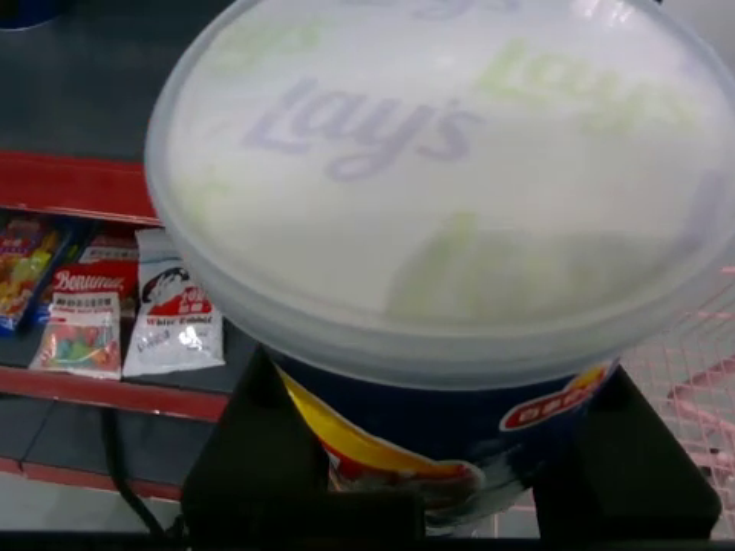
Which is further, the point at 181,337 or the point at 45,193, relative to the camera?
the point at 181,337

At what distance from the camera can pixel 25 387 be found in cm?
72.0

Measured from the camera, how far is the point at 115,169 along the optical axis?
322 millimetres

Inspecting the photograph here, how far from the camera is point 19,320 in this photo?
71.3 centimetres

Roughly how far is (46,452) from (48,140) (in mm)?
948

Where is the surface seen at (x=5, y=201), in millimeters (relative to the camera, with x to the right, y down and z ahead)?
(-247, -51, 346)

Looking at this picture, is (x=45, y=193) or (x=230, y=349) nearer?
(x=45, y=193)

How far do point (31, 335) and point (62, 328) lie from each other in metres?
0.06

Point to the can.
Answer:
(449, 230)

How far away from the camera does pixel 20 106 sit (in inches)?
14.05

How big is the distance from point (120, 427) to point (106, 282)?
48.4cm

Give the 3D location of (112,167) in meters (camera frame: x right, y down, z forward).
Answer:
(-0.162, -0.069, 0.322)

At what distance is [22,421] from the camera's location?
106.7 cm

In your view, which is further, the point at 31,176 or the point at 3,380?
the point at 3,380

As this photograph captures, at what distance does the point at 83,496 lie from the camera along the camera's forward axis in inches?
41.47

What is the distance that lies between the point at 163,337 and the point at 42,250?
261 millimetres

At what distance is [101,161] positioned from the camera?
1.057 ft

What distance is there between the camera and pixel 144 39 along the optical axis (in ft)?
1.36
